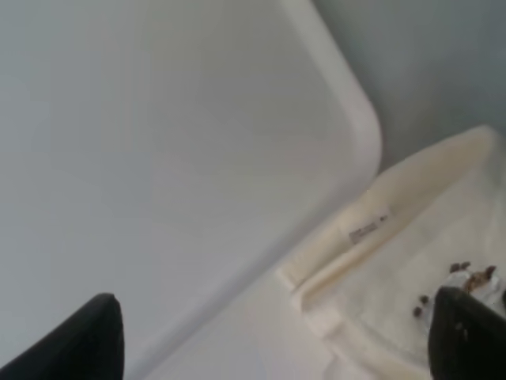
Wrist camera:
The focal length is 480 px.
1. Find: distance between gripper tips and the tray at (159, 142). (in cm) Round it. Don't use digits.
twelve centimetres
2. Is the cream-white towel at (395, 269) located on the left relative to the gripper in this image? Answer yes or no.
no
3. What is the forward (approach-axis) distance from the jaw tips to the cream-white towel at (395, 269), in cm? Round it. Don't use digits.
thirteen centimetres
